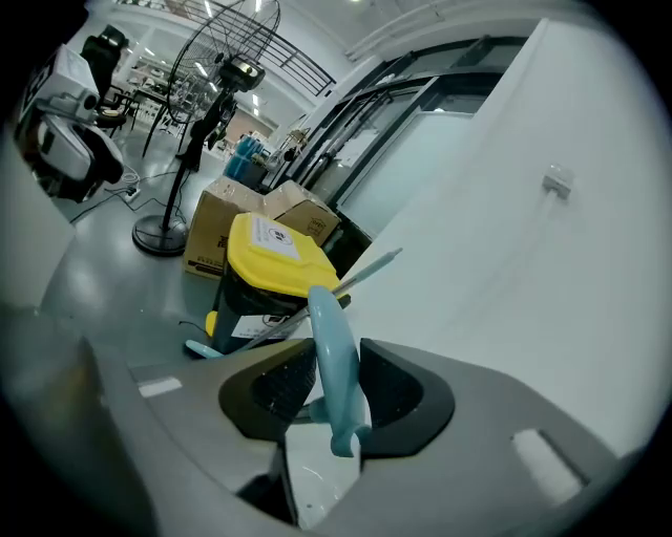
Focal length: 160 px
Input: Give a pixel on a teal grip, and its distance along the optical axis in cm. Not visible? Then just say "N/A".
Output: (328,345), 10.4 cm
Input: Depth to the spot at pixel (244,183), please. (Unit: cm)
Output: The spot at pixel (244,183) sits 258.2 cm from the camera.
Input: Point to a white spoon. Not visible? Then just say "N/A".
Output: N/A
